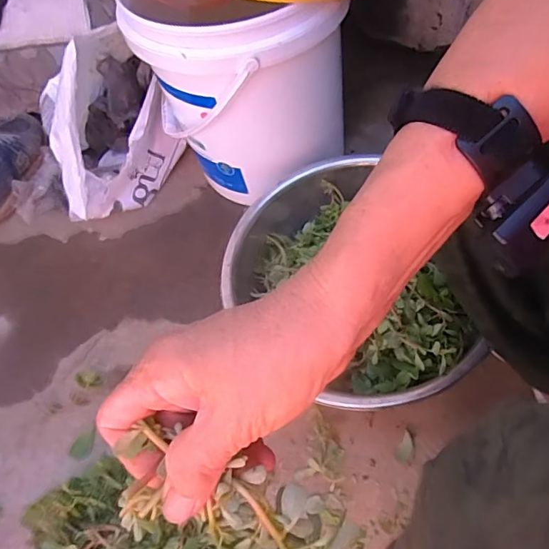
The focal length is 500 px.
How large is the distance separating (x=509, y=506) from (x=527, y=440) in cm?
2.3

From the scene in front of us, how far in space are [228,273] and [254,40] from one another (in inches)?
11.10

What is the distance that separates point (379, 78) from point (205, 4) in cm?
45.8

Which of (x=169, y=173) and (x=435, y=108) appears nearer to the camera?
(x=435, y=108)

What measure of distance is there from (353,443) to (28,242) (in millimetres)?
624

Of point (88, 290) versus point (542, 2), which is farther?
point (88, 290)

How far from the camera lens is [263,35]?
0.55 m

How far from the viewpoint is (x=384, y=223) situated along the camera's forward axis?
8.62 inches

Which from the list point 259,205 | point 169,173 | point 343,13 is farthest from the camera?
point 169,173

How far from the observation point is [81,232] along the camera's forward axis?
0.88 meters

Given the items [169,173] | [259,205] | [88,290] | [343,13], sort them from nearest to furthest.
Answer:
[343,13], [259,205], [88,290], [169,173]

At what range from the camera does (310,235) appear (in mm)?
707

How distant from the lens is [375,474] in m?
0.61

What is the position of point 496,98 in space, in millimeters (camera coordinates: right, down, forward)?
(104, -82, 217)

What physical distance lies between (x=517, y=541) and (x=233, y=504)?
0.13m

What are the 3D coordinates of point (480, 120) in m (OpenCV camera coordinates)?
(0.096, -0.072, 0.218)

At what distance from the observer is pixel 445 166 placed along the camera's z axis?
8.64 inches

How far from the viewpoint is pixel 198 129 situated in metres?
0.70

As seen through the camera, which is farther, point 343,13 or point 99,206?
point 99,206

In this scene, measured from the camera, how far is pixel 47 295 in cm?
82.5

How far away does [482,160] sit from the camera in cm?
22.0

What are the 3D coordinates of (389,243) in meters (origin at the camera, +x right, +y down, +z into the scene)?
(0.053, -0.014, 0.220)
